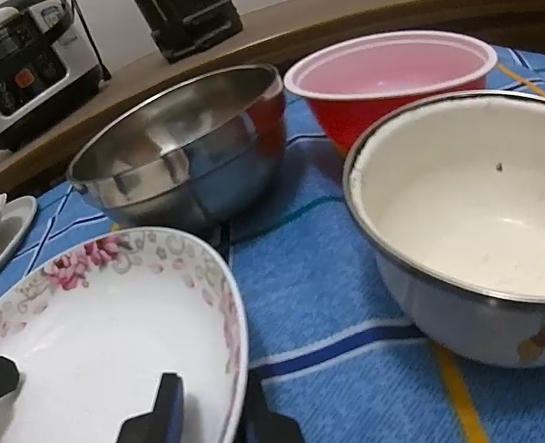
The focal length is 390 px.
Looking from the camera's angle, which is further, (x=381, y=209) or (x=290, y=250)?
(x=290, y=250)

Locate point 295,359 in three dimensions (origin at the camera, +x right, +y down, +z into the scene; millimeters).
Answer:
(9, 46, 127)

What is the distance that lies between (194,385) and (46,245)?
211mm

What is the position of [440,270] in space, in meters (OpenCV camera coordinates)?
(0.063, 0.016, 0.135)

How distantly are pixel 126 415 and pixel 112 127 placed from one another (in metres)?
0.187

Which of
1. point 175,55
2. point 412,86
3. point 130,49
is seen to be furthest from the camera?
point 130,49

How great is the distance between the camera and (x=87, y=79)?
0.482 metres

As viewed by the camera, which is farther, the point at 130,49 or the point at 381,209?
the point at 130,49

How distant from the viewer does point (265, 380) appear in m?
0.124

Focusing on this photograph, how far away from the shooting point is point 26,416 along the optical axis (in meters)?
0.134

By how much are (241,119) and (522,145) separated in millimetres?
119

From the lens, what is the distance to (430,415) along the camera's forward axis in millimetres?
95

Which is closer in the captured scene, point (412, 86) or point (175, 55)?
point (412, 86)

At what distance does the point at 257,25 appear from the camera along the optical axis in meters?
0.465

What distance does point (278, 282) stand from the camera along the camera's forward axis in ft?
0.523

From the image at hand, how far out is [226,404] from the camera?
0.110 meters

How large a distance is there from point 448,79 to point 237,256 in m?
0.166

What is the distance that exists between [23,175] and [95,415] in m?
0.381

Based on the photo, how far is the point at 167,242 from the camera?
0.538 feet

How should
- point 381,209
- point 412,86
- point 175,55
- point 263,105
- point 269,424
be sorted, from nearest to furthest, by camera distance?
point 269,424
point 381,209
point 263,105
point 412,86
point 175,55

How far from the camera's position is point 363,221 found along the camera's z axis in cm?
10.0

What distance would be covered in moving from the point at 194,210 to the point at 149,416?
105mm

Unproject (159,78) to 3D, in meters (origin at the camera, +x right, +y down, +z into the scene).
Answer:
(-0.115, -0.159, 0.393)
